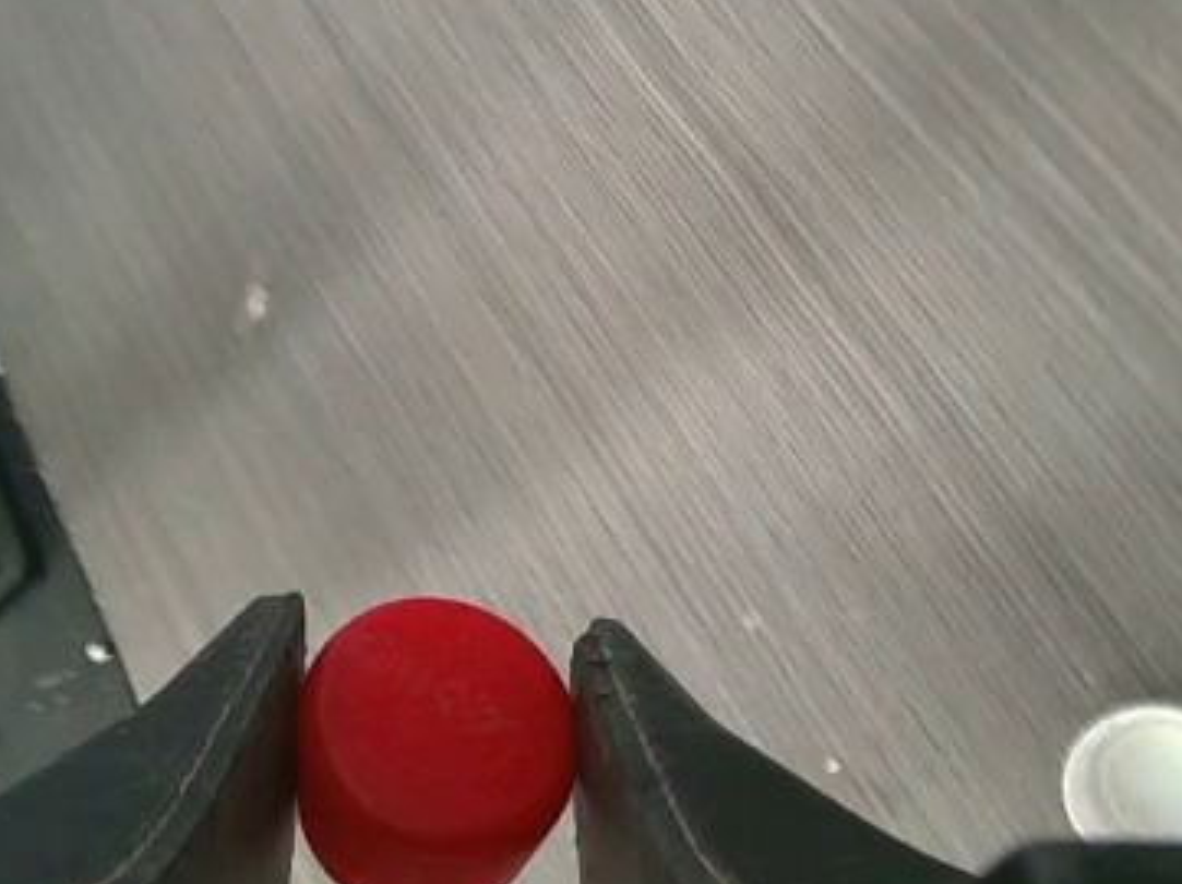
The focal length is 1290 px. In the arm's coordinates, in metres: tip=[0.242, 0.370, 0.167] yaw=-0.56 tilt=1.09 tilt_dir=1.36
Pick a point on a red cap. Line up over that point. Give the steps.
Red cap: at (437, 715)
Going straight down, the gripper lands at: (436, 637)
Offset right in the image ≈ 0.010 m
Offset up in the image ≈ -0.008 m
Image right, in the arm's axes = (cos(yaw), sin(yaw)) = (cos(-0.56), sin(-0.56)) = (0.847, -0.531)
Image up, in the arm's axes = (-sin(yaw), cos(yaw)) = (0.531, 0.847)
Move = offset right · image right + offset up · image up = 0.010 · (0.847, -0.531) + (-0.008) · (0.531, 0.847) = (0.004, -0.012) m
New position = tip + move = (0.242, 0.370) + (0.004, -0.012) = (0.246, 0.358) m
Distance to move = √(0.004² + (-0.012)²) = 0.013 m
Already lined up (within 0.02 m)? 0.013 < 0.02, so yes
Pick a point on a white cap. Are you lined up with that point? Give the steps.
White cap: at (1157, 771)
Going straight down, the gripper lands at: (436, 637)
Offset right in the image ≈ 0.064 m
Offset up in the image ≈ -0.023 m
Image right, in the arm's axes = (cos(yaw), sin(yaw)) = (cos(-0.56), sin(-0.56)) = (0.847, -0.531)
Image up, in the arm's axes = (-sin(yaw), cos(yaw)) = (0.531, 0.847)
Move = offset right · image right + offset up · image up = 0.064 · (0.847, -0.531) + (-0.023) · (0.531, 0.847) = (0.042, -0.053) m
New position = tip + move = (0.242, 0.370) + (0.042, -0.053) = (0.284, 0.317) m
Distance to move = √(0.042² + (-0.053)²) = 0.068 m
Lined up (within 0.02 m)? 0.068 ≥ 0.02, so no
